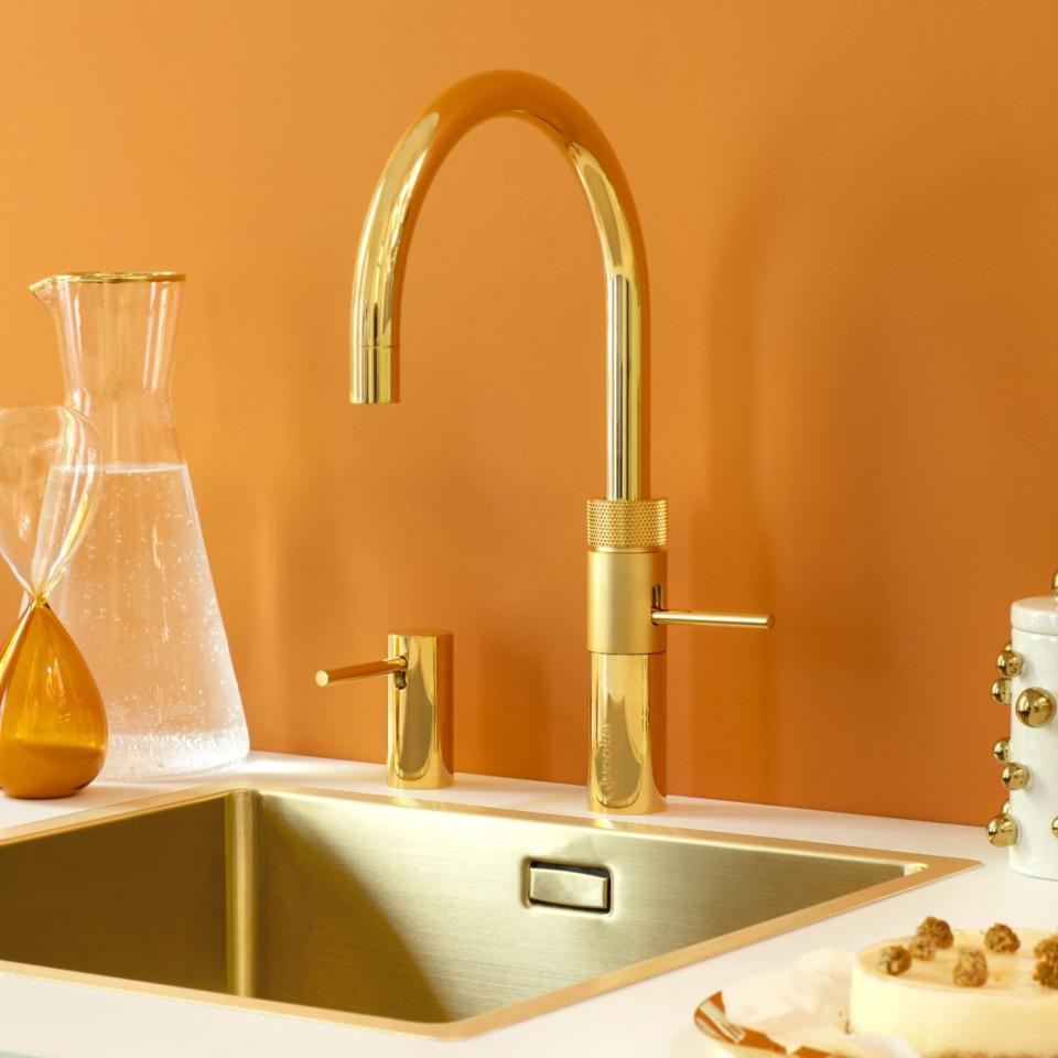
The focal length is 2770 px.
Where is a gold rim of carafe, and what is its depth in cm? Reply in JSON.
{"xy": [109, 278], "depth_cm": 152.9}
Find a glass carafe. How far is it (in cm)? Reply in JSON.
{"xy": [141, 537], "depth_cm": 154.1}
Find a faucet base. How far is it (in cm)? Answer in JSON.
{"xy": [627, 733], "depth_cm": 142.6}
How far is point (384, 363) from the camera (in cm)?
133.7
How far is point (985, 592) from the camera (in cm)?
140.3
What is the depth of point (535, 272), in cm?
151.9
